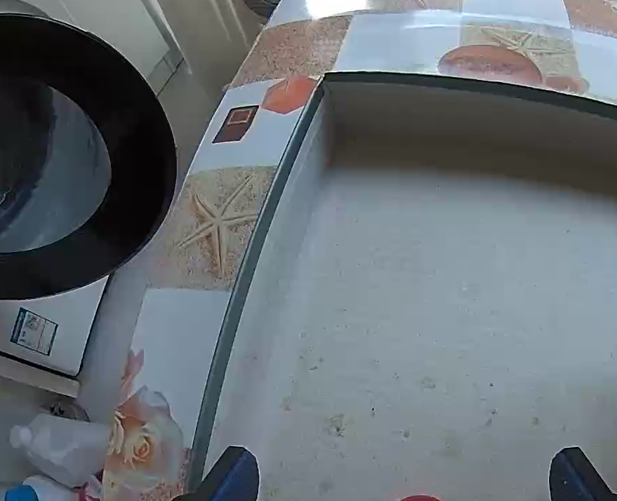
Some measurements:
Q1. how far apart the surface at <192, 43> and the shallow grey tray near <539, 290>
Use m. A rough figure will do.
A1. 1.09

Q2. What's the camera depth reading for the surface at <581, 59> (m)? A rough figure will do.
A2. 0.19

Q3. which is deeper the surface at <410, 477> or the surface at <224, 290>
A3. surface at <224, 290>

